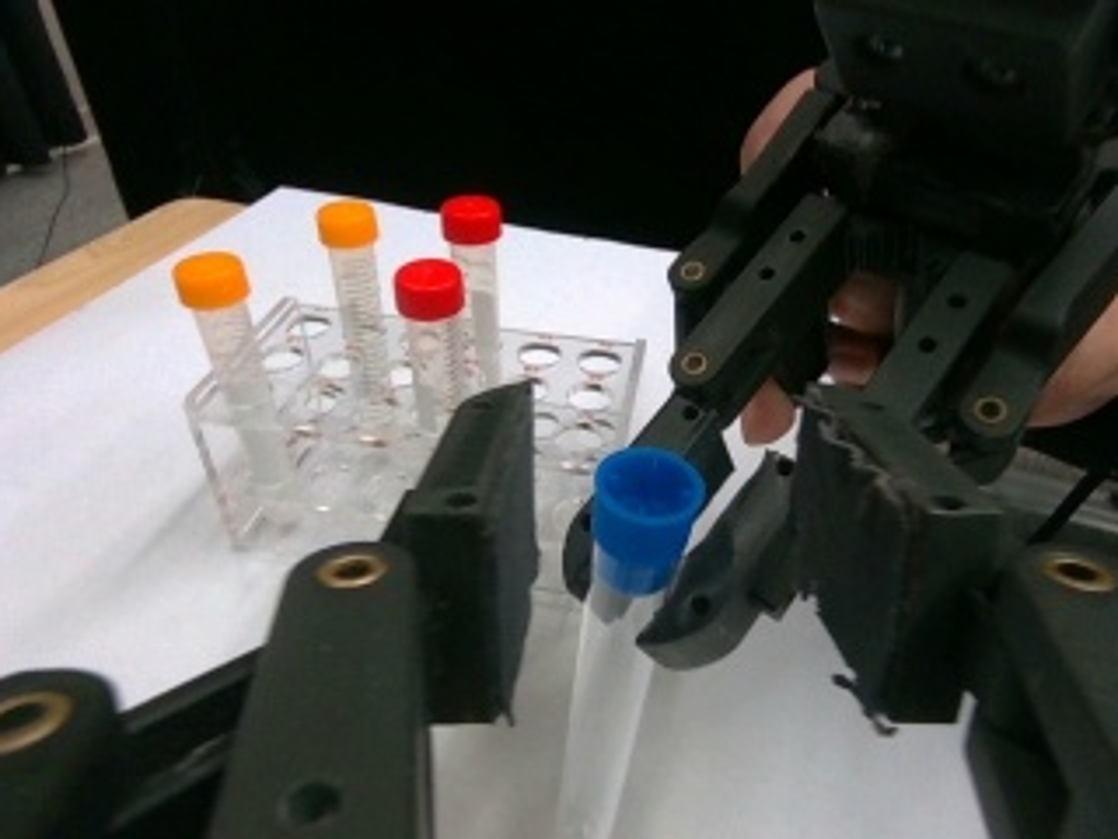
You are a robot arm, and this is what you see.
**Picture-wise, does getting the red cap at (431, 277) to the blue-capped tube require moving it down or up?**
Down

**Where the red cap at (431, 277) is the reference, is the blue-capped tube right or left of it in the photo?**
Right

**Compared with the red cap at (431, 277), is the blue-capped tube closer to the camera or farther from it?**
Closer

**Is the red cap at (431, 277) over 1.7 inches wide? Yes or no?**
No

